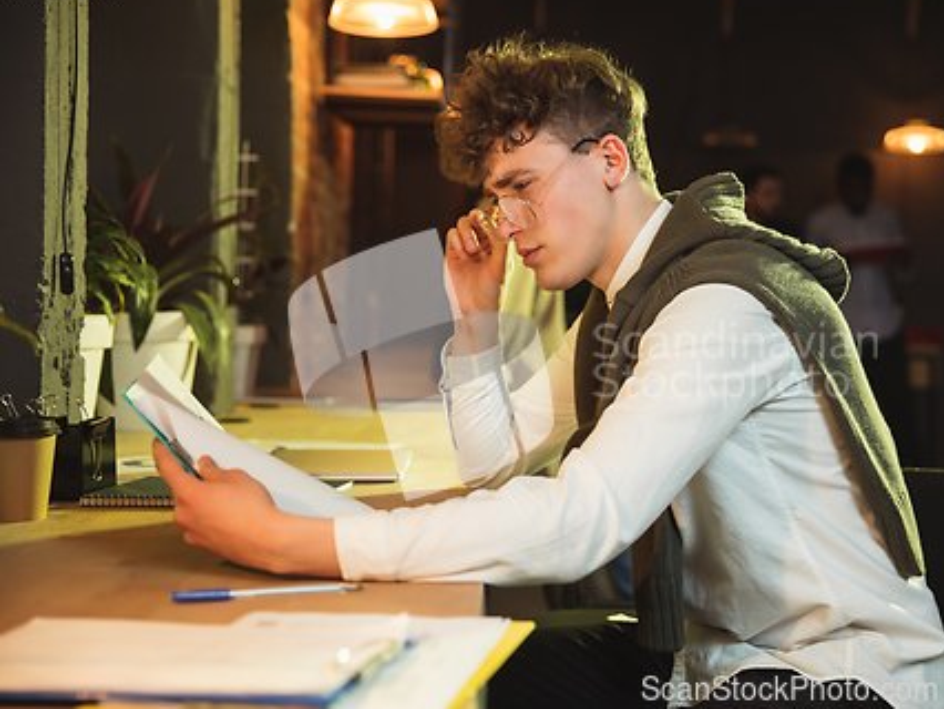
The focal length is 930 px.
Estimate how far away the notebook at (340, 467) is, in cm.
135.5
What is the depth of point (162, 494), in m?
1.10
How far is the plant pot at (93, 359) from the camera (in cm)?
147.4
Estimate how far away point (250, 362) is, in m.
2.44
